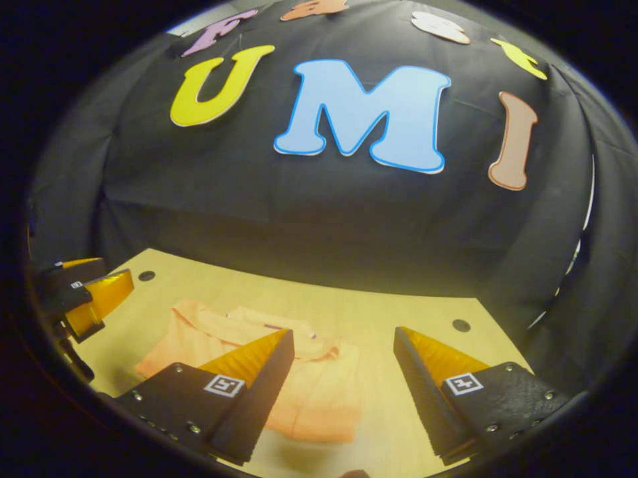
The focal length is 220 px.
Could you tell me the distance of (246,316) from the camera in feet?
1.265

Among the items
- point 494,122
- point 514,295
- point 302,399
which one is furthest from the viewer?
point 514,295

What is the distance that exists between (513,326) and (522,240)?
0.338 m

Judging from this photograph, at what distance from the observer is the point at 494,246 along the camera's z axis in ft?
1.401

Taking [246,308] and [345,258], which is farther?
[345,258]

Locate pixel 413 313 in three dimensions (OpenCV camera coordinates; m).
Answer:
(0.229, 0.208, 0.453)

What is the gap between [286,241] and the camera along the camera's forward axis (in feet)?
1.619

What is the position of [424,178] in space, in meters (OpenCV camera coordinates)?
(0.214, -0.144, 0.384)

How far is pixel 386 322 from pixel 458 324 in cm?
19.8

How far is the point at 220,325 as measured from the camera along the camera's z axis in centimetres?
34.2

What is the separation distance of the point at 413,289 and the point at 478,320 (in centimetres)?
22.4

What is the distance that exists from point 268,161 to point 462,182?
0.427m

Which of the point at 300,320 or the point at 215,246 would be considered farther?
the point at 215,246

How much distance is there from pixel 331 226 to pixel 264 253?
18.5 centimetres

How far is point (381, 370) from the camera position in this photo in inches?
11.51

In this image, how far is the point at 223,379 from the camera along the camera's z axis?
0.068 meters

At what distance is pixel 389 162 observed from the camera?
380 millimetres

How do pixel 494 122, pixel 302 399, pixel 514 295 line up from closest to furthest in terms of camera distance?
1. pixel 302 399
2. pixel 494 122
3. pixel 514 295

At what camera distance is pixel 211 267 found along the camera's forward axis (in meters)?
0.549

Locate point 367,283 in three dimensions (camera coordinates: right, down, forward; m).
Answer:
(0.123, 0.131, 0.523)

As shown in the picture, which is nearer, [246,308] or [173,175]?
[246,308]

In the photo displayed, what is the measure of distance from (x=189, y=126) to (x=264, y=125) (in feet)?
0.766

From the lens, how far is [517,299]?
408 mm
